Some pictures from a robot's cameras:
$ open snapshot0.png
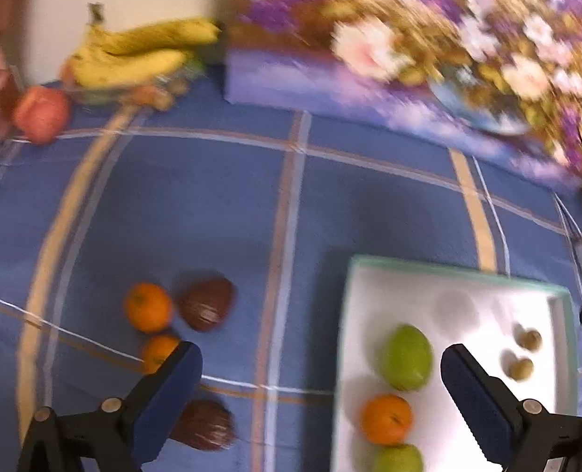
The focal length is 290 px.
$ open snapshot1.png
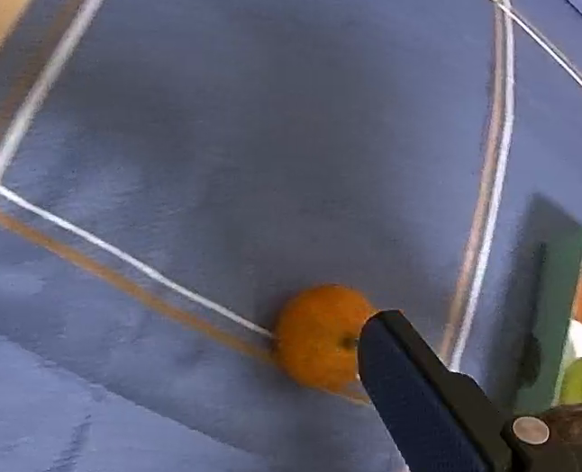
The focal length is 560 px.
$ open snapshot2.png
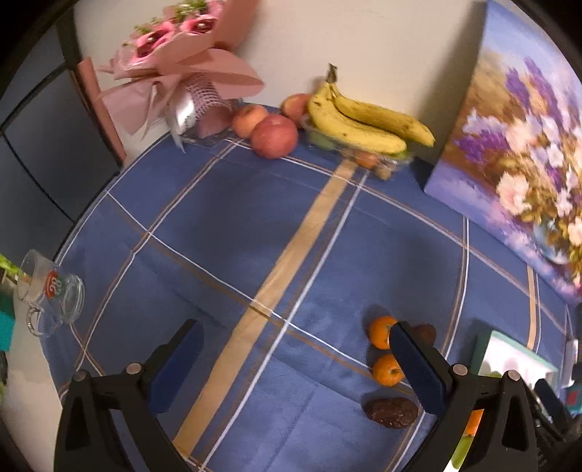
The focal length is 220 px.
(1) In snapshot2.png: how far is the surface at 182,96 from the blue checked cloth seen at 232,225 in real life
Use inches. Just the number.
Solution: 8.4
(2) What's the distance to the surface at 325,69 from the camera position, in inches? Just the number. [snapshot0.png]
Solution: 11.2
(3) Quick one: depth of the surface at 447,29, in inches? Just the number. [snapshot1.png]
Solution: 10.5
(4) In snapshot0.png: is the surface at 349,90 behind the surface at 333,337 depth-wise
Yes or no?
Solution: yes
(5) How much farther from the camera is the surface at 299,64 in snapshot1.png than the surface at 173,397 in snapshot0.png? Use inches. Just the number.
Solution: 5.4
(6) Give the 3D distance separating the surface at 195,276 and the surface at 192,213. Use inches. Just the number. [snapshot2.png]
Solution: 4.0
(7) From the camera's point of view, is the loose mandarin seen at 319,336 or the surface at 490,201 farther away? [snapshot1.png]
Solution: surface at 490,201
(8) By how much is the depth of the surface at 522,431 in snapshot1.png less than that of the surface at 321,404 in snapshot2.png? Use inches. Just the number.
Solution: 4.5
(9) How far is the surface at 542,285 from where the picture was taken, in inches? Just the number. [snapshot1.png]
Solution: 10.8
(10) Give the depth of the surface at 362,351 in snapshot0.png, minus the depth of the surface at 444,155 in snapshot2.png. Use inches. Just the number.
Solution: -2.4
